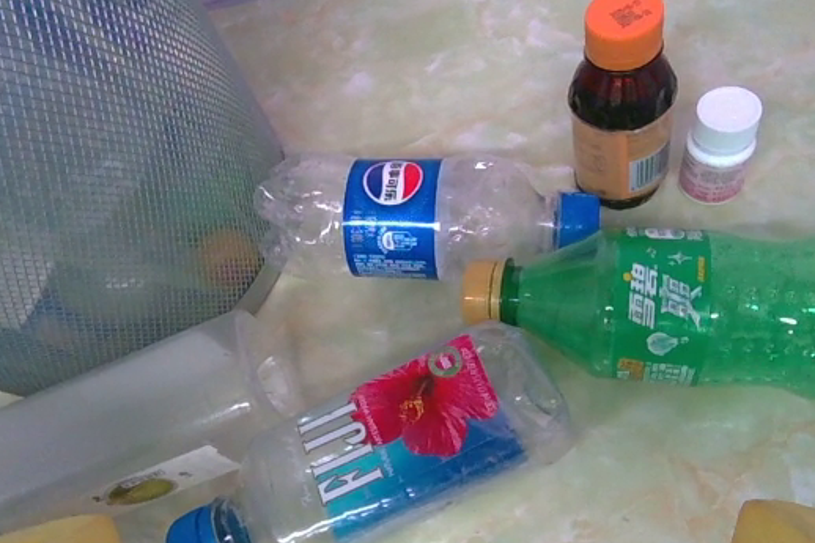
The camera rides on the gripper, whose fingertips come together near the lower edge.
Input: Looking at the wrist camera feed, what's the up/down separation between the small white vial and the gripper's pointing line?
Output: Up: 2.4 cm.
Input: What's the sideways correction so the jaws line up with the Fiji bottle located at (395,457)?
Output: Left: 0.8 cm.
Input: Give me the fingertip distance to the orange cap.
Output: Approx. 20.3 cm.
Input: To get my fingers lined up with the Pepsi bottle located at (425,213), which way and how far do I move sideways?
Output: Right: 0.3 cm.
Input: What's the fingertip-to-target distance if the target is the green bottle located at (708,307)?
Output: Approx. 15.6 cm.
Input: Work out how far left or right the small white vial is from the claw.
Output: Right: 13.0 cm.
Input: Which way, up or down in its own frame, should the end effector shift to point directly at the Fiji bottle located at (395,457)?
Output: Down.
